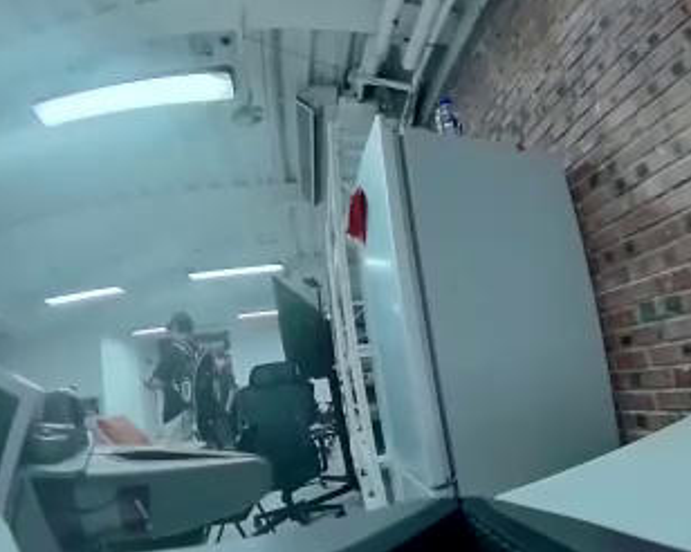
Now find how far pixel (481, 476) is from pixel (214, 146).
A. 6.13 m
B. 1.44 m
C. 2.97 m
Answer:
C
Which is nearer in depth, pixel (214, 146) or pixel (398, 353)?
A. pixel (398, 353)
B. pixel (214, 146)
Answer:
A
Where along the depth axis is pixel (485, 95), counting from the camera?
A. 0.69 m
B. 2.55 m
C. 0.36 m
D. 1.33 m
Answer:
D
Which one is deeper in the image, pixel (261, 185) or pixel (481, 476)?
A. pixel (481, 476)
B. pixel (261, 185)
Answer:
B
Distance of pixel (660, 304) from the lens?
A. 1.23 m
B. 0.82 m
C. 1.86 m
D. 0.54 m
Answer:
D
